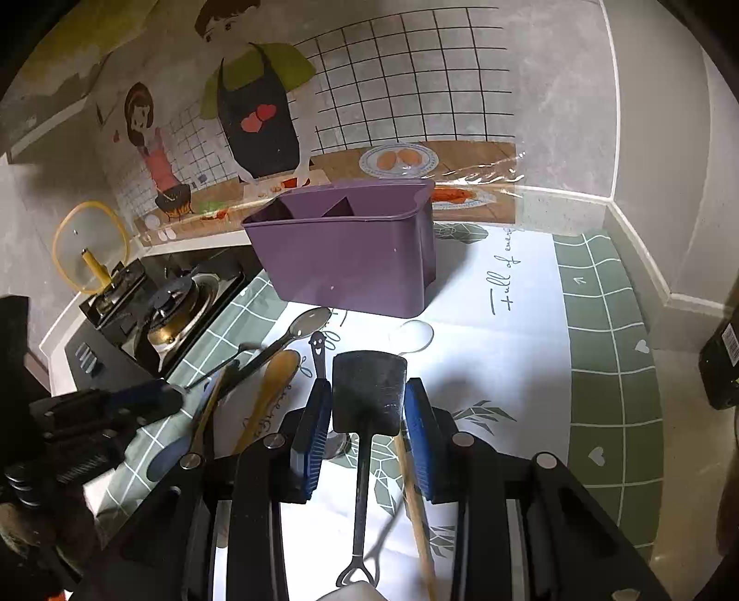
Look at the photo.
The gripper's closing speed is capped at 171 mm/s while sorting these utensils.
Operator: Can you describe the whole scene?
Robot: A kitchen counter is covered with a white and green mat, with spoons, a spatula and other utensils lying on it in front of a purple divided container. A gas stove sits to the left, and the wall behind is decorated with cartoon people wearing aprons. Black gripper jaws reach in from the bottom of the view.
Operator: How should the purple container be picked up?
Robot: Grip its rim and keep it upright.
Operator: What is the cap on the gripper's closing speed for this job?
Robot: The closing speed is capped at 171 mm/s.
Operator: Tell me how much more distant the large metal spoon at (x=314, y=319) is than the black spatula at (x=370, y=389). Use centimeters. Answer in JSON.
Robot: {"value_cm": 17.3}
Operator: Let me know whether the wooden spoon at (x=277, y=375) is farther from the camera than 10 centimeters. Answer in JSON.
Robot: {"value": true}
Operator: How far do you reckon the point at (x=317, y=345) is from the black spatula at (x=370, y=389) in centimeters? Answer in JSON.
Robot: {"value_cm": 15.6}
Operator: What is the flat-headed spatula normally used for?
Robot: Turning or lifting food while cooking.
